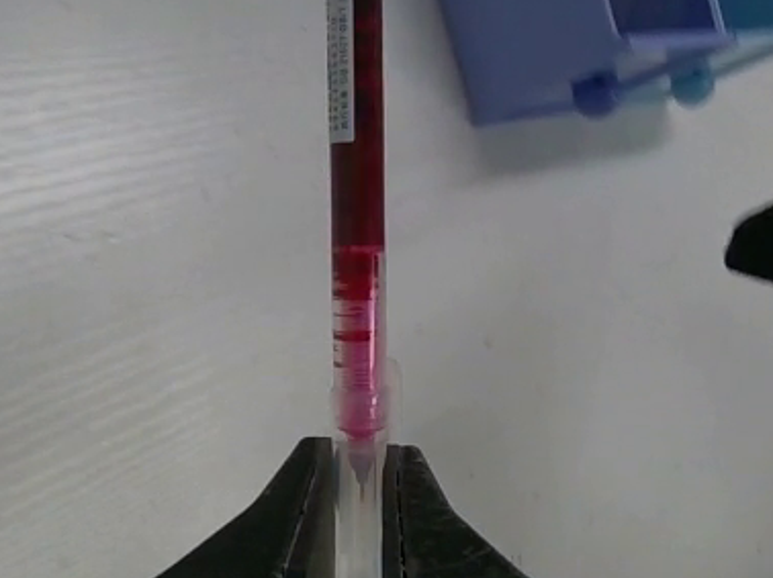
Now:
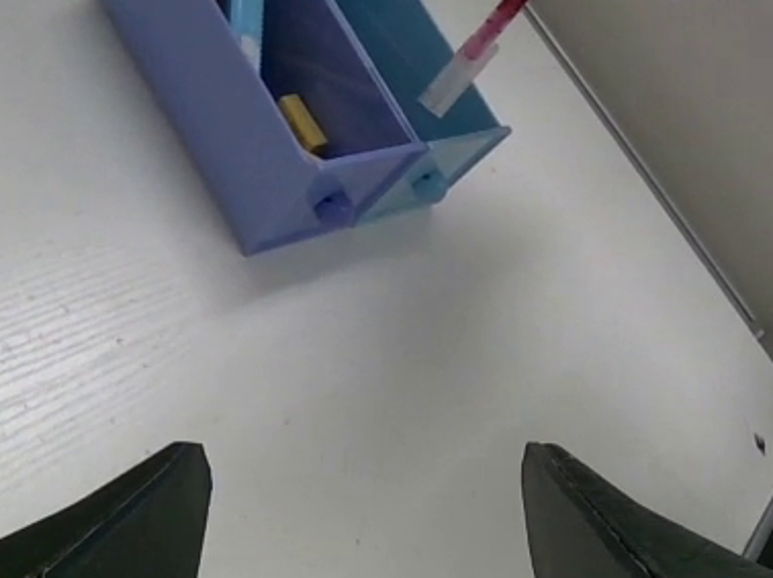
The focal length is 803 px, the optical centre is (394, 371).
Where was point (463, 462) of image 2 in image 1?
[648, 419]
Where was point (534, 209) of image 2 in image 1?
[759, 128]
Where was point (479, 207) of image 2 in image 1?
[709, 114]
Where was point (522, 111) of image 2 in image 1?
hidden
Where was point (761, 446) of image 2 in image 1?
out of view
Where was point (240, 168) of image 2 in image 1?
[504, 14]
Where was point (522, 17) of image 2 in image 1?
out of view
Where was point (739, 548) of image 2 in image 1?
out of view
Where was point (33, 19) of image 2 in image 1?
out of view
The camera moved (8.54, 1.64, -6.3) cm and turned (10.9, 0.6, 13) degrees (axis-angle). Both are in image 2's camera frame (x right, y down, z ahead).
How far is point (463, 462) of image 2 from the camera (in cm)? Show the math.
Match in image 1: (648, 419)
Lens distortion: small
With the camera's turn undone = (648, 419) rotated by (-10.9, -0.6, -13) degrees = (666, 515)
Disparity in x = 666 - 463 = 203 px
Pixels from centre = 666 - 394 = 272 px
Depth = (focal length * move right - pixels from centre * move ahead) / disparity = (803 * 8.54 - 272 * (-6.3)) / 203 = (6857.62 - (-1713.6)) / 203 = 8571.22 / 203 = 42.2 cm
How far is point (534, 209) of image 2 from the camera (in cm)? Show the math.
Match in image 1: (759, 128)
Lens distortion: small
With the camera's turn undone = (759, 128) rotated by (-10.9, -0.6, -13) degrees = (688, 217)
Disparity in x = 688 - 534 = 154 px
Pixels from centre = 688 - 394 = 294 px
Depth = (focal length * move right - pixels from centre * move ahead) / disparity = (803 * 8.54 - 294 * (-6.3)) / 154 = (6857.62 - (-1852.2)) / 154 = 8709.82 / 154 = 56.6 cm
